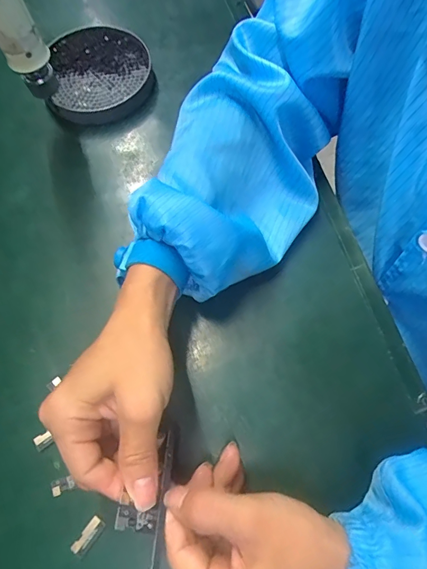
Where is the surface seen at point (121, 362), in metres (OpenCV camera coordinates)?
(-0.051, 0.044, 0.219)

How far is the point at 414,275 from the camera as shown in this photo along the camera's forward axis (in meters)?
0.30

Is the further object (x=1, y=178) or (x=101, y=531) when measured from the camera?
(x=1, y=178)

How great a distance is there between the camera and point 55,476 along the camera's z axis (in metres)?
0.29

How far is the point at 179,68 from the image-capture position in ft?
1.32

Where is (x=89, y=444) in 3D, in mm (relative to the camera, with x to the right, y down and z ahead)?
(-69, 89, 220)

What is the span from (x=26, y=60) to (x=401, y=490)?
396 mm

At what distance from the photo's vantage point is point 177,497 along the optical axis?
22.4cm

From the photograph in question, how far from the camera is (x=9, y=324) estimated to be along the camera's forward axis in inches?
12.51

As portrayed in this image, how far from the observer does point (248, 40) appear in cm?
30.5

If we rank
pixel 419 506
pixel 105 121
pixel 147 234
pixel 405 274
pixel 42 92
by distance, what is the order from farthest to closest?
1. pixel 105 121
2. pixel 42 92
3. pixel 405 274
4. pixel 147 234
5. pixel 419 506

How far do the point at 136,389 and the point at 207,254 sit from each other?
94 mm

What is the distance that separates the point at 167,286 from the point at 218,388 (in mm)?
98

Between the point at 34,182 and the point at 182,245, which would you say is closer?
the point at 182,245

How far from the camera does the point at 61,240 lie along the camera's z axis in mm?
351

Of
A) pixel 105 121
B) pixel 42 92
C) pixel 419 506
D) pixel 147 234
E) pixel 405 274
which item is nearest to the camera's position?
pixel 419 506

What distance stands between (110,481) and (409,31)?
12.94 inches

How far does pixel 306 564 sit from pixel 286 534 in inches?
0.64

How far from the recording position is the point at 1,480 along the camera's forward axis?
0.935 ft

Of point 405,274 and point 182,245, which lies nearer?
point 182,245

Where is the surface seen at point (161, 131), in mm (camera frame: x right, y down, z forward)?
(-50, -150, 388)

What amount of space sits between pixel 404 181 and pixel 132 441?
24.3 centimetres

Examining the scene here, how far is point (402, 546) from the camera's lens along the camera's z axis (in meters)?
0.20
